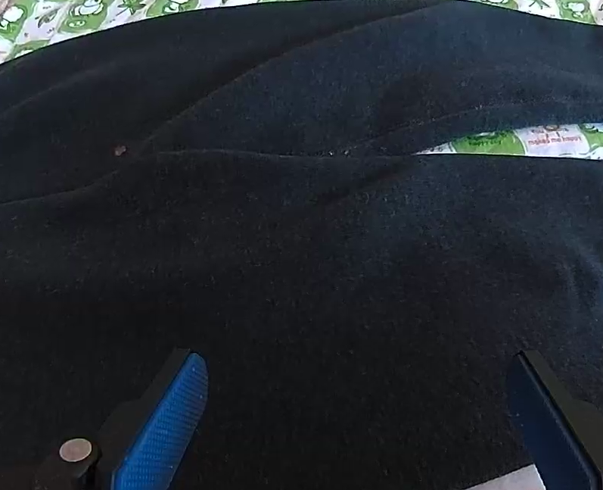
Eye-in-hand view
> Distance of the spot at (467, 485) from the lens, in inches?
~5.4 inches
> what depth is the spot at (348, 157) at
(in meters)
~0.209 meters
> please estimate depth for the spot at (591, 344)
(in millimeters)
~160 millimeters
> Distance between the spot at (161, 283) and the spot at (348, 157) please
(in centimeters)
~9.9 centimeters
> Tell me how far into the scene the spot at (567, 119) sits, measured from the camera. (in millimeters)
~227 millimeters
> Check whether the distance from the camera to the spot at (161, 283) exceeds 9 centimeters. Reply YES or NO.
YES
